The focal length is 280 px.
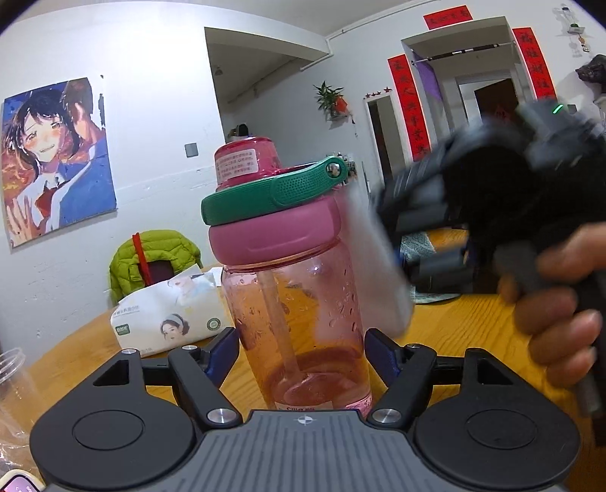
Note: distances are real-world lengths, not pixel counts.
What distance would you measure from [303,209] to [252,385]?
20.0 centimetres

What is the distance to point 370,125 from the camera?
8.789 feet

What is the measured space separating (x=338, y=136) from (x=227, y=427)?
129.40 inches

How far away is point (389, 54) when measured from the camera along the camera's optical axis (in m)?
2.19

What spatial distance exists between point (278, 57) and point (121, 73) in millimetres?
2256

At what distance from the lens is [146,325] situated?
1.031 ft

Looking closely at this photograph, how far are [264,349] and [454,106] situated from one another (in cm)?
415.8

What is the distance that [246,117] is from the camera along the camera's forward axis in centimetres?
370.0

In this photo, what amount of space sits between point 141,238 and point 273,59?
2862mm

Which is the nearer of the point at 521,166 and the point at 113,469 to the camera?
the point at 113,469

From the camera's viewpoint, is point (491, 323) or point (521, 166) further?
point (491, 323)

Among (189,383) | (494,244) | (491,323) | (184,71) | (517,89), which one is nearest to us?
(189,383)

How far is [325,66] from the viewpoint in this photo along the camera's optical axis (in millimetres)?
2685

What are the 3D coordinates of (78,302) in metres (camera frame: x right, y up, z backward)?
(-1.230, -0.200, -1.143)

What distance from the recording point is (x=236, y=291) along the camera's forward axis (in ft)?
0.38

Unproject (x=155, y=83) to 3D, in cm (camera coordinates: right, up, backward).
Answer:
(-97.8, 118.2, -135.4)

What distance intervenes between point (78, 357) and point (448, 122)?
4033mm

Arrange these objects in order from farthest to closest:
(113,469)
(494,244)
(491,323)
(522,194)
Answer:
(491,323), (494,244), (522,194), (113,469)

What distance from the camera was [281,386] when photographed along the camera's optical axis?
0.12 meters

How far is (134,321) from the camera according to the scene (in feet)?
1.02

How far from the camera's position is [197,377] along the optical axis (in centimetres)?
7.8

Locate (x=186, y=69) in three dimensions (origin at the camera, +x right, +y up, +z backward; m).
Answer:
(-0.842, 1.372, -1.488)

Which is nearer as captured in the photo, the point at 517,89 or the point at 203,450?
the point at 203,450
